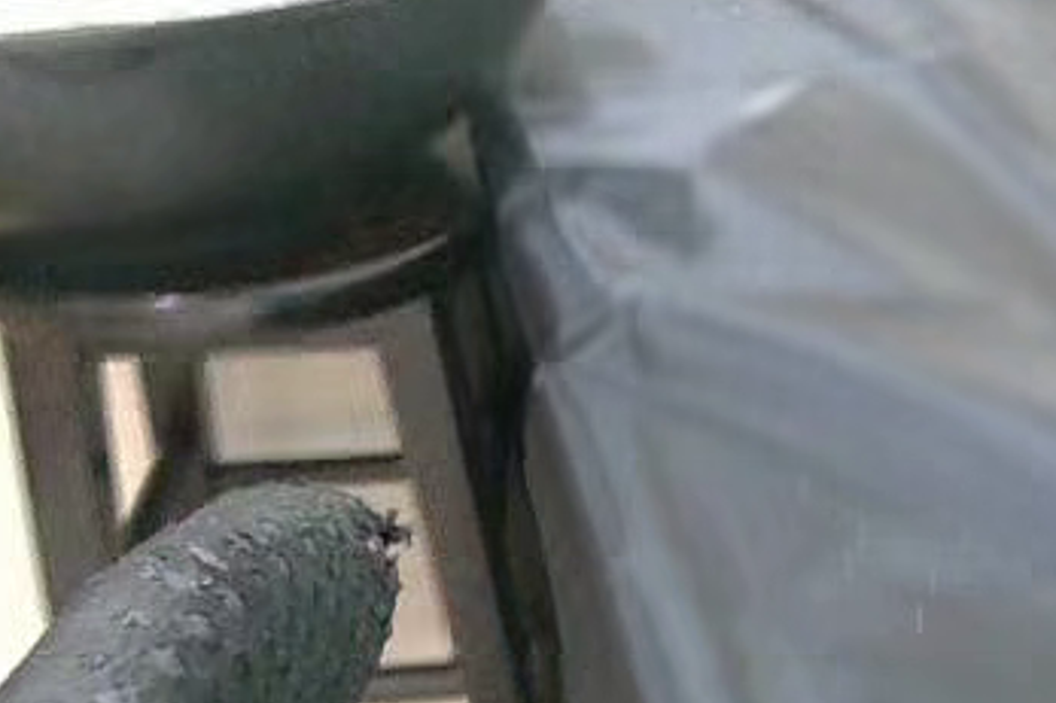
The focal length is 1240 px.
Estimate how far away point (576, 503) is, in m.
0.298
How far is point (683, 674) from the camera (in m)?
0.236
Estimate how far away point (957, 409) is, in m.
0.308
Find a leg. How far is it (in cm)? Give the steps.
Pixel: (50, 372)
Endpoints: (22, 472), (109, 458)
Apparent size = √((109 - 22)² + (472 - 458)²) = 88 px
Physical size ≈ 3.7 cm
Distance = focal length · physical size / apparent size = 1240 · 3.7 / 88 = 52.1 cm
